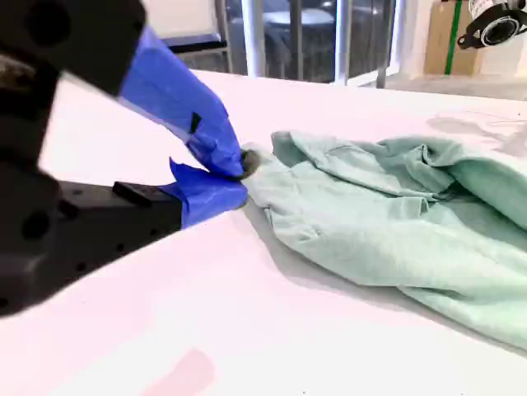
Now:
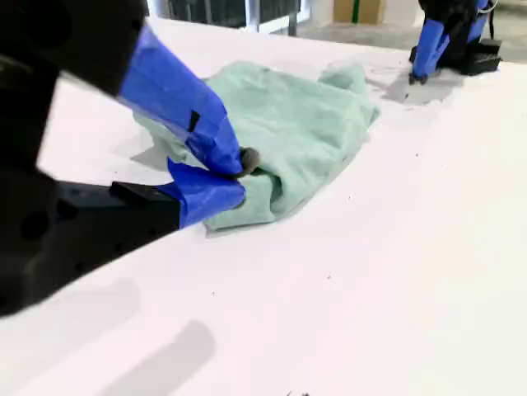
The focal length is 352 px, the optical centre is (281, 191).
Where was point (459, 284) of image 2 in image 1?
out of view
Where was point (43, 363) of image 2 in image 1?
out of view
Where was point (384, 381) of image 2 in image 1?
out of view
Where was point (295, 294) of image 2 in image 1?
out of view
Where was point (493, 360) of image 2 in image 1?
out of view
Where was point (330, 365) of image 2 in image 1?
out of view
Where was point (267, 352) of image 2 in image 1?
out of view
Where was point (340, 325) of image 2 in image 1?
out of view
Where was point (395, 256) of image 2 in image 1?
out of view
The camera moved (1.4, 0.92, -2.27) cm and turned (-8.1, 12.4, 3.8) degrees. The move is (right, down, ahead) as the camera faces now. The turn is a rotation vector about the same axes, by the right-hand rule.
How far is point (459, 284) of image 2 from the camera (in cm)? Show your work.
Match in image 1: out of view, so can't triangulate
Estimated depth ≈ 16.8 cm
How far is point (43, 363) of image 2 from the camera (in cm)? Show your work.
Match in image 1: out of view, so can't triangulate
Estimated depth ≈ 12.9 cm
